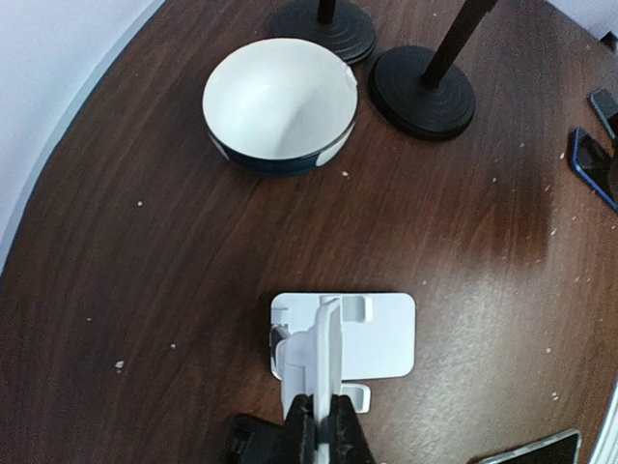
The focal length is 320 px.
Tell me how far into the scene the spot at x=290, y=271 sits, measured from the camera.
Its depth is about 9.9 inches.
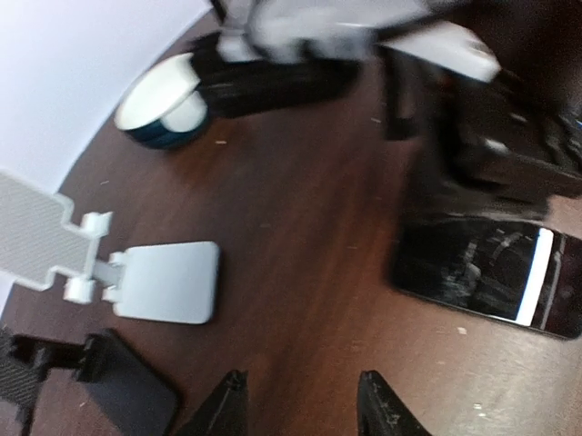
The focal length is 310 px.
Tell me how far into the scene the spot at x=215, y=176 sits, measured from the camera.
Its depth is about 10.9 inches.
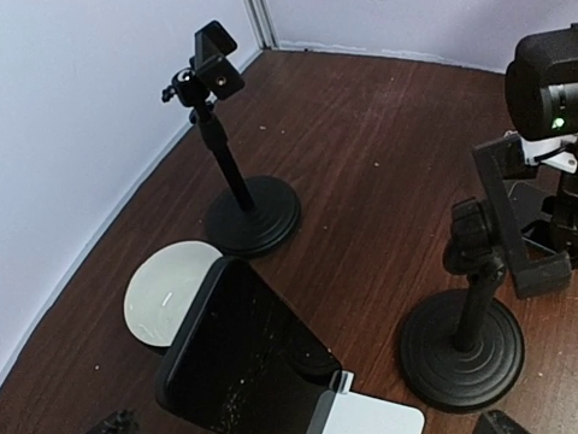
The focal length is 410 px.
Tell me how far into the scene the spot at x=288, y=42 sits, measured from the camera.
Its depth is about 31.0 inches.
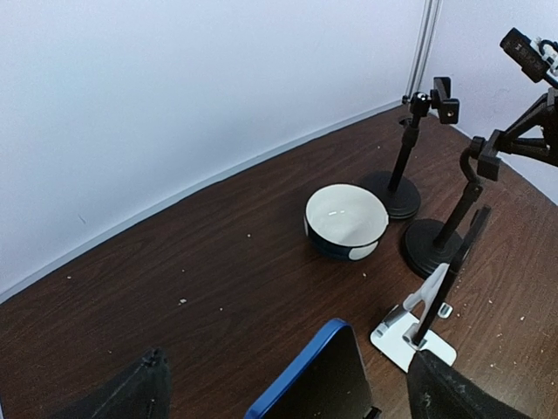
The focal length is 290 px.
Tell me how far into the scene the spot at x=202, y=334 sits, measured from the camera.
Its depth is about 13.4 inches.
